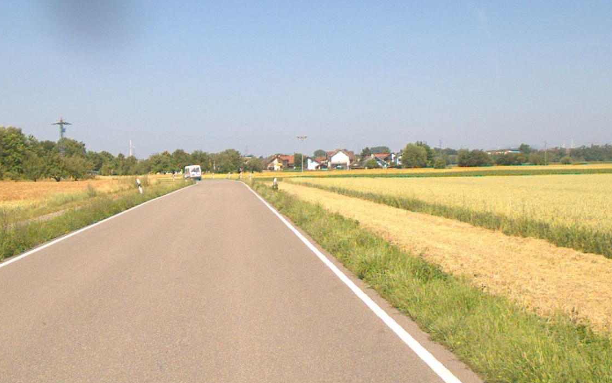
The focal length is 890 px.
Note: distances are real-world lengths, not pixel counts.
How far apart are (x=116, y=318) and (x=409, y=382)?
3.58 metres

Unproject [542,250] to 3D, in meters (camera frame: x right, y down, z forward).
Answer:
(5.43, 1.29, 20.88)

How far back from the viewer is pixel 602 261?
18415mm

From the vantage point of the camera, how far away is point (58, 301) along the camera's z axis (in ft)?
33.6

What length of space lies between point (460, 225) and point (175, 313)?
21.3 metres

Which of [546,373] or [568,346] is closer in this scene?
[546,373]

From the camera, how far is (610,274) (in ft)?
53.8

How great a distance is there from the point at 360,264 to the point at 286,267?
4.44ft

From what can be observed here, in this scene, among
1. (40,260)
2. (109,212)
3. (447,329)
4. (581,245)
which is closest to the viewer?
(447,329)

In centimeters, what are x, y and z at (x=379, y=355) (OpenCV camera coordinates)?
(60, 129, 742)

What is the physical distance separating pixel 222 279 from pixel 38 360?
5.12m

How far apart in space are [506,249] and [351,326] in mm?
12190

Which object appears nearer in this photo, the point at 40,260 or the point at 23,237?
the point at 40,260

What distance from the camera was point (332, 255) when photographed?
621 inches

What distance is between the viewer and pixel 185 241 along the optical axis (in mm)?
18217

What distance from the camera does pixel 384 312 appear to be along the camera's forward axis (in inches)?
379

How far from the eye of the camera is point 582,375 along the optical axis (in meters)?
5.59

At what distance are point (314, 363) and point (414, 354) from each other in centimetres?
93

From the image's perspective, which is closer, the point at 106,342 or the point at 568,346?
the point at 568,346

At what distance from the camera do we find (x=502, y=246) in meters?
22.1

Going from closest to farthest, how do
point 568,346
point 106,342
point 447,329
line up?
point 568,346 < point 106,342 < point 447,329

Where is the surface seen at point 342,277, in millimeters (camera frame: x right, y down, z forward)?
(511, 1147, 12556)

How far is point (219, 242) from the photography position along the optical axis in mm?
17685
